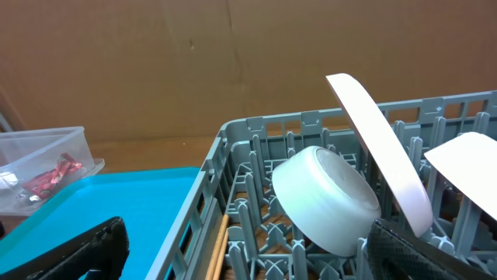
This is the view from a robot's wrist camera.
Tell me the gap between the fingertips and the thin wooden chopstick at 223,230. Measure in mm. Just the number. 242
